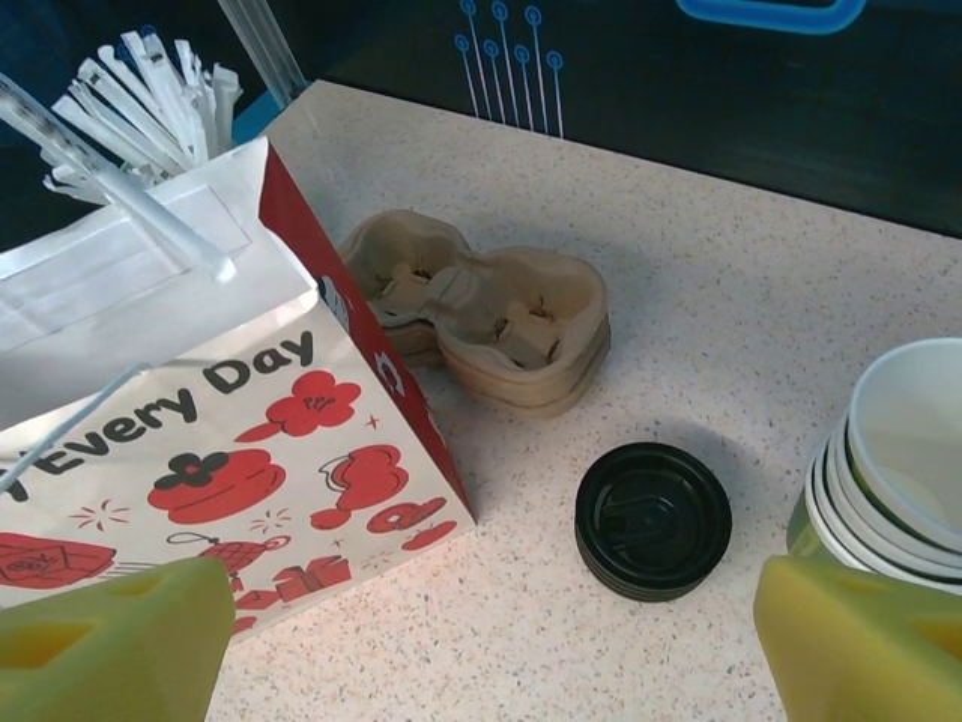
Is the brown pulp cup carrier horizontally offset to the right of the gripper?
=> Yes.
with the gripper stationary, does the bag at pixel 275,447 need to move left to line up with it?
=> No.
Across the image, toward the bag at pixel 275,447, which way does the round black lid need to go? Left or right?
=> Left.
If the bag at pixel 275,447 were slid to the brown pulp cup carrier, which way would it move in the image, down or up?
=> Up.
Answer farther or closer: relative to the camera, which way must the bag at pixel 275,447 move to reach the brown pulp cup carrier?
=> Farther.
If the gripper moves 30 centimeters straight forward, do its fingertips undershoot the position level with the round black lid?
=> No.
